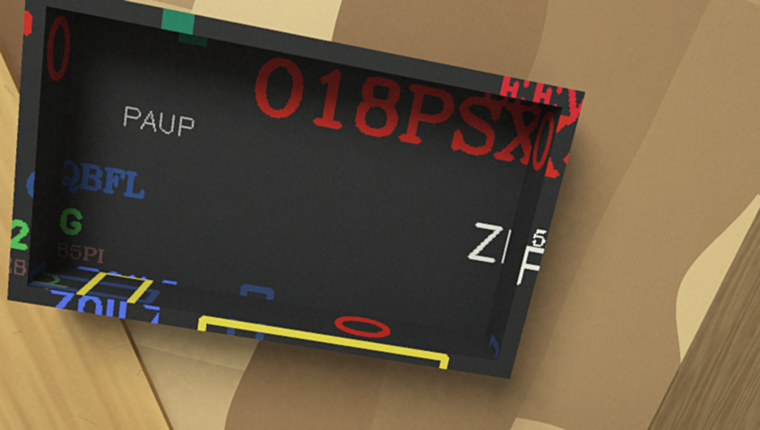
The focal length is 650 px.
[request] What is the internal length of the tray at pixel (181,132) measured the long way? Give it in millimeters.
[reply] About 118 millimeters.
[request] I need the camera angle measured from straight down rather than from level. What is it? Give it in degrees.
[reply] About 14°.
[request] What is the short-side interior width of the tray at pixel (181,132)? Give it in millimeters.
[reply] About 66 millimeters.
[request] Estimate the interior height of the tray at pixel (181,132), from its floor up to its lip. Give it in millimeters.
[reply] About 16 millimeters.
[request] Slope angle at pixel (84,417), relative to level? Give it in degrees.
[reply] About 0°.
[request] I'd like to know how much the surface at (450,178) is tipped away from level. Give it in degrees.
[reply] About 0°.
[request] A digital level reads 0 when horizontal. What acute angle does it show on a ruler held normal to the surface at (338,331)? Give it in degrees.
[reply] About 1°.
